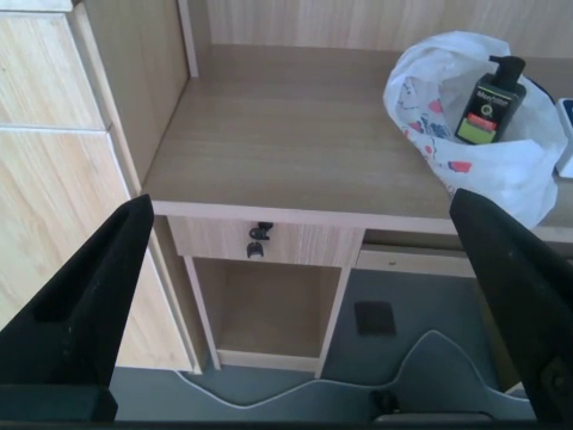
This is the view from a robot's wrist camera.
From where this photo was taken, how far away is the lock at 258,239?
57.9 centimetres
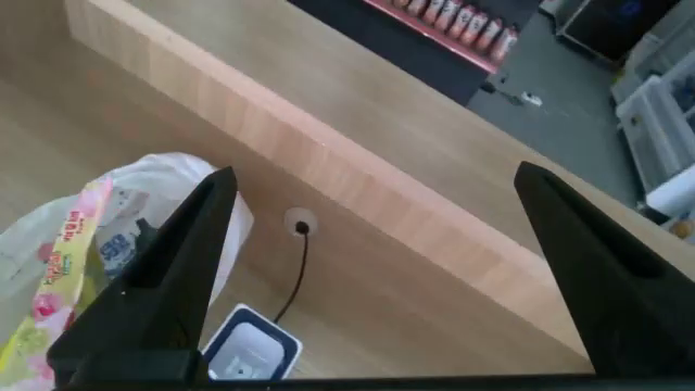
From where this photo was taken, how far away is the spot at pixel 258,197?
58.7 centimetres
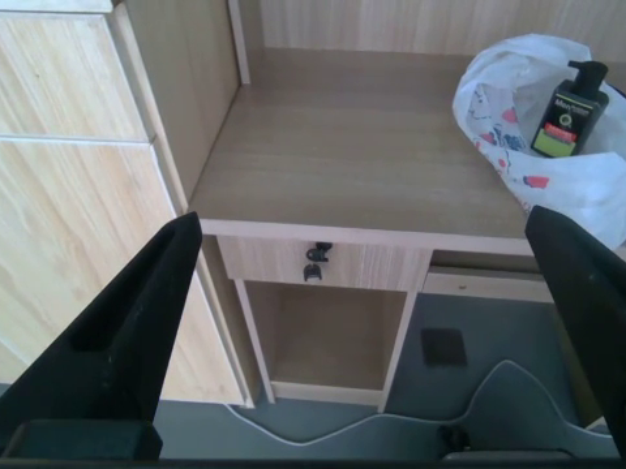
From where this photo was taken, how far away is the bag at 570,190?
44.5 centimetres
